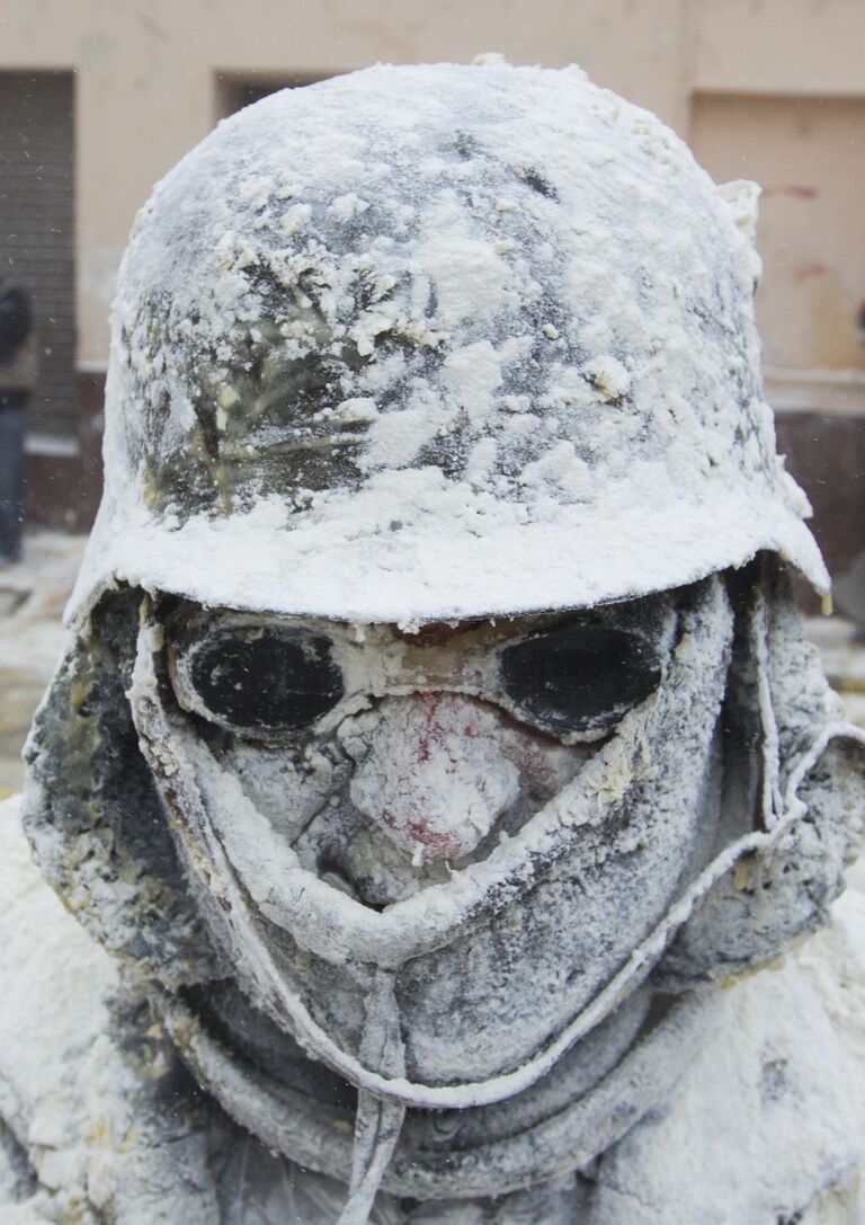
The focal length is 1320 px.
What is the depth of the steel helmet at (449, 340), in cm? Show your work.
Edges: (76, 583), (828, 583)
Real size ≈ 20.7 cm
Size in the image = 828 − 76 = 752 px
Distance = focal length × real size / size in the image = 1320 × 20.7 / 752 = 36.3 cm
